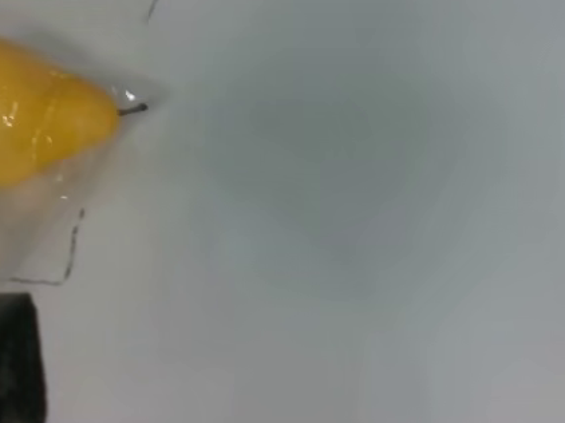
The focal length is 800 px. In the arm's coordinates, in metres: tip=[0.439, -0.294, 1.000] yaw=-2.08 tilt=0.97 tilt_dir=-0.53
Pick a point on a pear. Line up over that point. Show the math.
Pear: pixel (14, 129)
Where the gripper would land: below the picture
Offset right in the picture ≈ -0.153 m
Offset up in the picture ≈ 0.195 m
Picture right, in the arm's axes = (cos(yaw), sin(yaw)) = (cos(-2.08), sin(-2.08)) = (-0.487, -0.873)
Picture up, in the arm's axes = (-sin(yaw), cos(yaw)) = (0.873, -0.487)
Move = offset right × picture right + offset up × picture up = -0.153 × (-0.487, -0.873) + 0.195 × (0.873, -0.487) = (0.245, 0.039) m
Target = tip + move = (0.439, -0.294) + (0.245, 0.039) = (0.684, -0.255) m
Distance to move = √(0.245² + 0.039²) = 0.248 m
Lined up before the move (within 0.02 m)? 0.248 ≥ 0.02, so no
